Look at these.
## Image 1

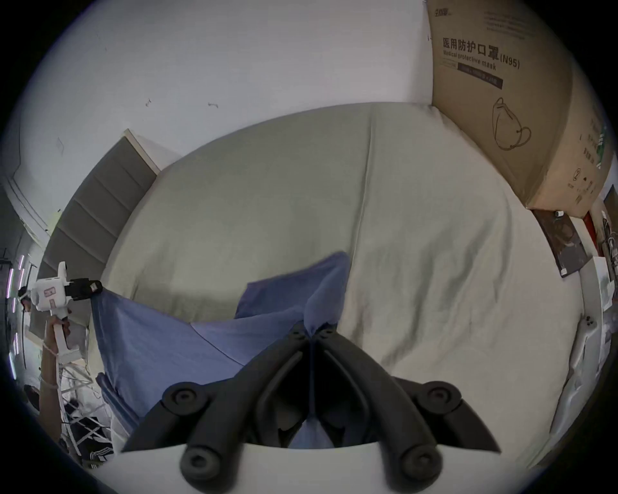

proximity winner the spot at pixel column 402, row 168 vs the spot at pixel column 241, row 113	the spot at pixel column 402, row 168
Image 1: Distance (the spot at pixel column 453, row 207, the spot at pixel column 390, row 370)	261 millimeters
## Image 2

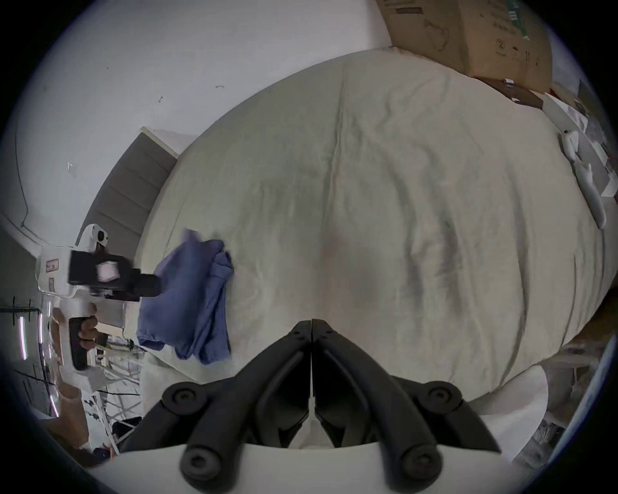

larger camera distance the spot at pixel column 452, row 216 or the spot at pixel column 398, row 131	the spot at pixel column 398, row 131
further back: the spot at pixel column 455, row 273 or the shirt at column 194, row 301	the shirt at column 194, row 301
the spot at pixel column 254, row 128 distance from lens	445 millimeters
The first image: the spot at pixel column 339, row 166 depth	344 millimeters
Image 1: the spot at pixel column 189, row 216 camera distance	397 millimeters
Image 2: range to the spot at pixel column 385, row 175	204 millimeters
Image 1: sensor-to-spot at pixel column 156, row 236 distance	410 millimeters
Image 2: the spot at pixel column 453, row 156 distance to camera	171 millimeters
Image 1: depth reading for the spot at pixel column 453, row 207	235 millimeters
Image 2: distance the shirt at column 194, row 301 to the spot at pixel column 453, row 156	415 millimeters
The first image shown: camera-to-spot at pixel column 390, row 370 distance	157 millimeters
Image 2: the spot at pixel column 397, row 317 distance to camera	146 millimeters
